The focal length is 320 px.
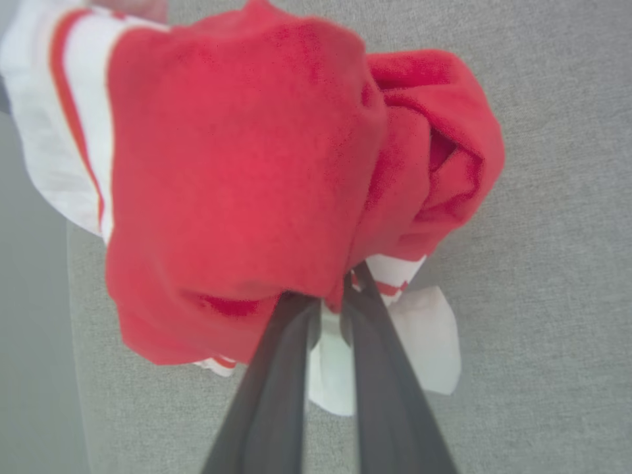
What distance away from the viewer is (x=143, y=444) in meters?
0.220

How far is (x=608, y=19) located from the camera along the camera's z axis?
0.155 m

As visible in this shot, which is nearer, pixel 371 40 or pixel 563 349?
pixel 563 349

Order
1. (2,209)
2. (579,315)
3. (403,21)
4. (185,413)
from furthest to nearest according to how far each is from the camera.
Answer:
1. (2,209)
2. (185,413)
3. (403,21)
4. (579,315)

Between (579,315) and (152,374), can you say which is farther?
(152,374)

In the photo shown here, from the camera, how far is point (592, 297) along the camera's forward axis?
0.146 m

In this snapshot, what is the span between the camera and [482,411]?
15.9 cm

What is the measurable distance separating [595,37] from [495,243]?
12.9cm

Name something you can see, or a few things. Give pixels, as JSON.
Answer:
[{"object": "garment", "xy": [240, 184]}]

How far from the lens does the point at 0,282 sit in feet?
1.677

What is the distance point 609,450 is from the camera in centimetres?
14.3

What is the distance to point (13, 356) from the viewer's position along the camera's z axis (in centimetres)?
50.7

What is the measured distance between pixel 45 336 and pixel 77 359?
0.424m

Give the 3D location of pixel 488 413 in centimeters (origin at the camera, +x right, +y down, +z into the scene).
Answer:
(8.8, 9.1, 15.8)

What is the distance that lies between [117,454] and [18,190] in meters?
0.539

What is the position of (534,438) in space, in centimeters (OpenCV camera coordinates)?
(10.9, 10.2, 15.2)

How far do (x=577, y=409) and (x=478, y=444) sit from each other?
5.2cm

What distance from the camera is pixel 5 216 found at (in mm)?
533
